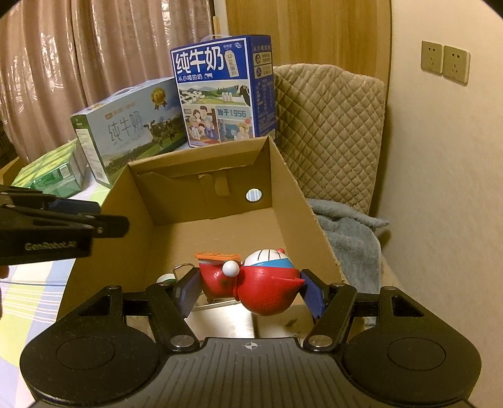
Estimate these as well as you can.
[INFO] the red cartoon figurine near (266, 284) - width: 3 centimetres
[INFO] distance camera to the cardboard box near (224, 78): 42 centimetres
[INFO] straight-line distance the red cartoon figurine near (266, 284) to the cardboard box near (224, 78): 45 centimetres
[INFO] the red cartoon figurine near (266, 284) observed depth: 12 centimetres
